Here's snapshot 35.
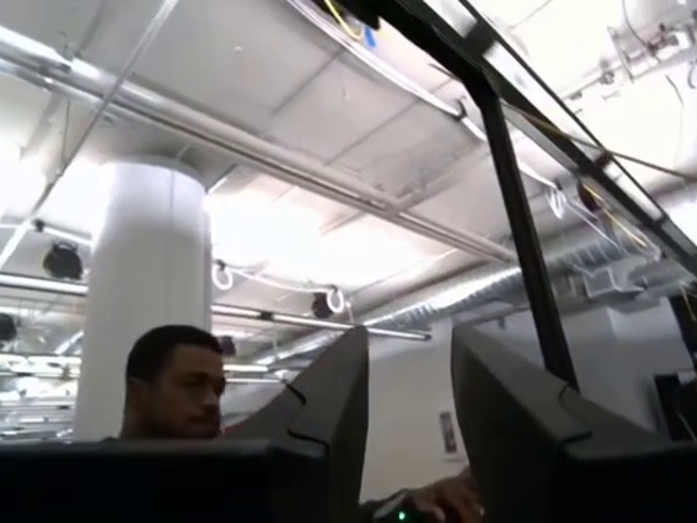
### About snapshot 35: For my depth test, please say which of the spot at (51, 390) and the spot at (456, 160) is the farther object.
The spot at (51, 390).

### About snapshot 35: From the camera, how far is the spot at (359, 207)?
3.0 m.

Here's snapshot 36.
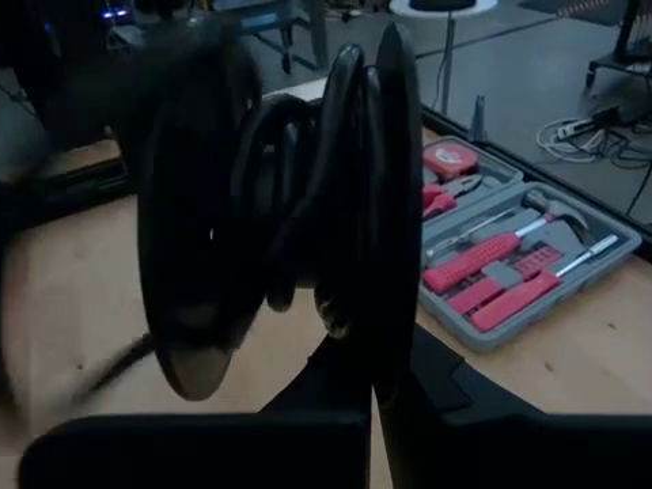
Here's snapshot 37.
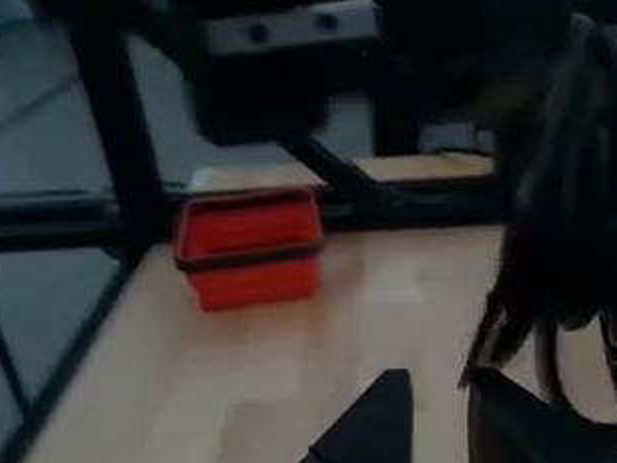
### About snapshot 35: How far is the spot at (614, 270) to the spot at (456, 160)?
1.9 m.

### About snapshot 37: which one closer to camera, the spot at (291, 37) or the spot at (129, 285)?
The spot at (291, 37).

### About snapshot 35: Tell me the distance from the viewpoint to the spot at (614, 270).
3.8 m.

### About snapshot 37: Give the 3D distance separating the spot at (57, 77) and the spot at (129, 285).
4.4 m.

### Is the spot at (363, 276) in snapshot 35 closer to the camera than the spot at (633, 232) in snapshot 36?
No.

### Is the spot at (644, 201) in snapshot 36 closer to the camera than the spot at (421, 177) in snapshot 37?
No.

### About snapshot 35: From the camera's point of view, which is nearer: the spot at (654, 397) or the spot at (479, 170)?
The spot at (479, 170).

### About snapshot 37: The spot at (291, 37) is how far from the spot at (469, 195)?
0.5 m.

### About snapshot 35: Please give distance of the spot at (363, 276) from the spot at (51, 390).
3.3 m.

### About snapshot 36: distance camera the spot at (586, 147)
2.1 m.

